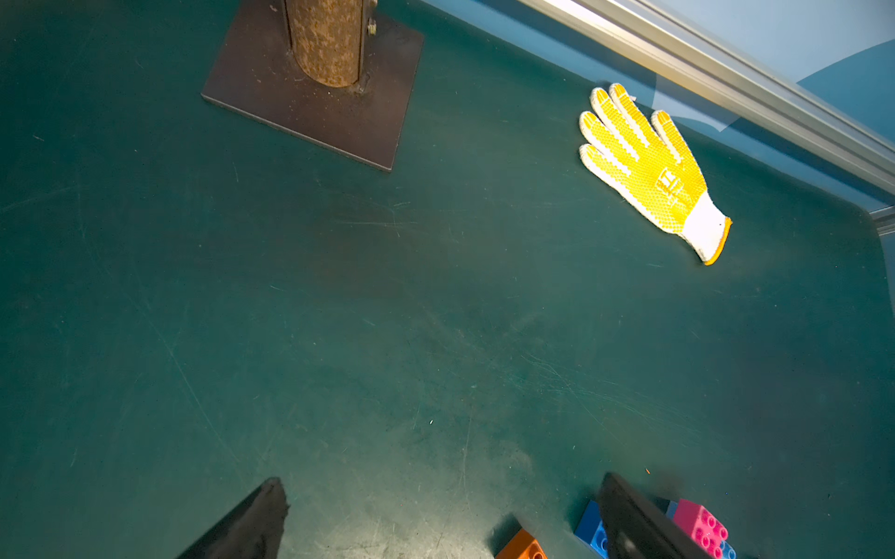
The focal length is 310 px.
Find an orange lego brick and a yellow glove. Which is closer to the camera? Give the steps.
Orange lego brick: pixel (523, 542), depth: about 23.8 cm
Yellow glove: pixel (650, 167), depth: about 35.9 cm
Depths: 23.8 < 35.9
Answer: orange lego brick
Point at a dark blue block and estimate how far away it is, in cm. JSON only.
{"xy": [592, 532], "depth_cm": 25.3}
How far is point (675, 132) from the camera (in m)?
0.38
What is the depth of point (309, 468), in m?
0.21
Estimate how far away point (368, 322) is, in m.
0.24
